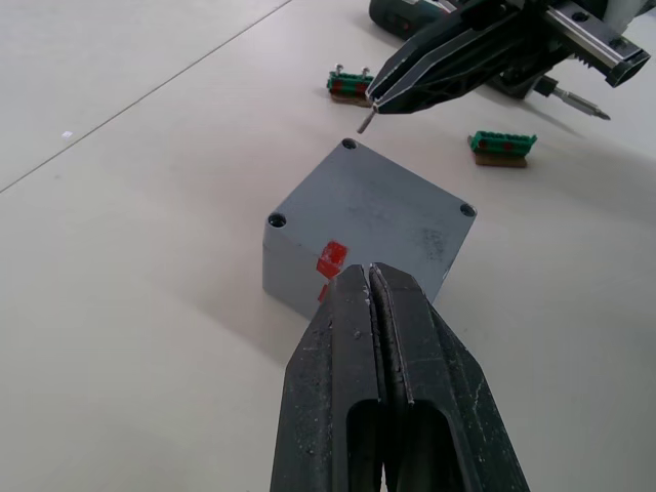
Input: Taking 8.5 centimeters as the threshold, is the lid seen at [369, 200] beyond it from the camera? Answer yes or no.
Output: Yes
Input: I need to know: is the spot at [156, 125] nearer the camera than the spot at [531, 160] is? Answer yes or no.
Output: Yes
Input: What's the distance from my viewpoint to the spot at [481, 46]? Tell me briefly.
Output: Close to 17.3 centimeters.
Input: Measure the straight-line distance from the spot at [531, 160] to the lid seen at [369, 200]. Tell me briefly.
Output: About 20.2 centimeters.
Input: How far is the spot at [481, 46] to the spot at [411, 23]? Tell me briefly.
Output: Straight line: 22.4 centimeters.
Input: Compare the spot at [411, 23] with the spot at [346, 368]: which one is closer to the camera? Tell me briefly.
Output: The spot at [346, 368] is closest.
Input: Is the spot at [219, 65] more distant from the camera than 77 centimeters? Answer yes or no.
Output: No
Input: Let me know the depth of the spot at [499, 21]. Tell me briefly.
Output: The depth is 17.3 centimeters.
